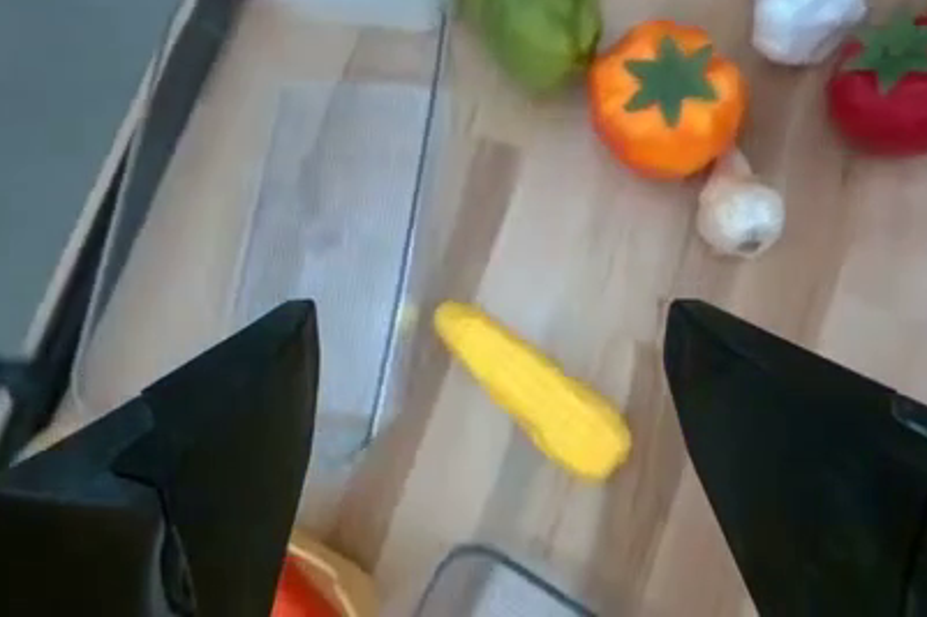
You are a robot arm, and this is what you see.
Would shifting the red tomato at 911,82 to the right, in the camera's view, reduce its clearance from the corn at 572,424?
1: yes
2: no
2: no
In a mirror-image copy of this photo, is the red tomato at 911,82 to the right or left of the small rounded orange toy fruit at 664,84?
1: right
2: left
2: left
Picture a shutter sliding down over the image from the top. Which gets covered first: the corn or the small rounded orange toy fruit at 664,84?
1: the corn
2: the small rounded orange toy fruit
2: the small rounded orange toy fruit
